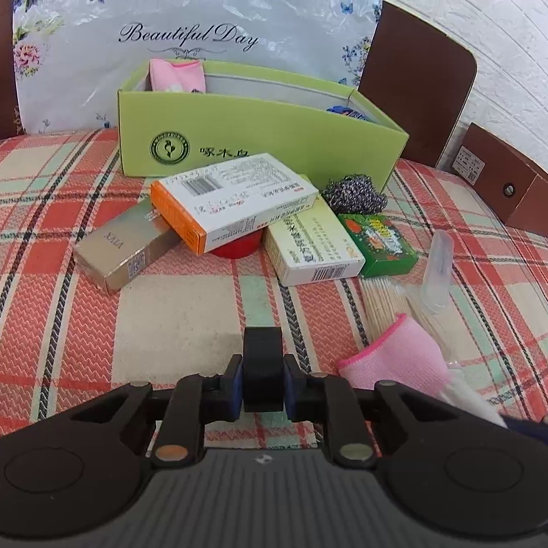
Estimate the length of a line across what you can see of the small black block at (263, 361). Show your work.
Actual span ≈ 4.2 cm
Edge pixels: (263, 326), (263, 412)
Span in pixels = 412 − 326 = 86 px
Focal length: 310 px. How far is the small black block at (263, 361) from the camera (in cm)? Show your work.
Distance from the camera = focal length × actual span ÷ span in pixels = 310 × 4.2 ÷ 86 = 15.1 cm
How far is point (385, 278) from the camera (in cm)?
25.6
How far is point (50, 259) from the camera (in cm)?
19.5
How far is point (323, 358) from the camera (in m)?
0.192
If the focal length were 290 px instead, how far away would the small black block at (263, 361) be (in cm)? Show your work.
Distance from the camera = focal length × actual span ÷ span in pixels = 290 × 4.2 ÷ 86 = 14.2 cm
